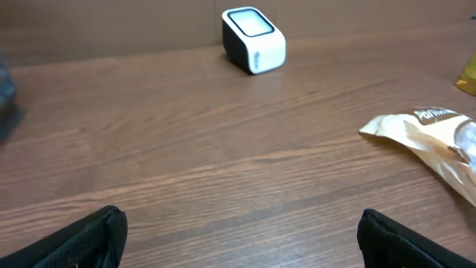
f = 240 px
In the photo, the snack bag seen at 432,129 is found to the right of the gripper.
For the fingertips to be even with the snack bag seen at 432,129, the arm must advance 189mm.
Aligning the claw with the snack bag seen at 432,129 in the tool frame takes 232mm to the right and 48mm down.
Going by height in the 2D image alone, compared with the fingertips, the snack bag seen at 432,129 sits higher.
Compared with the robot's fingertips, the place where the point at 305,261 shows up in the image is lower.
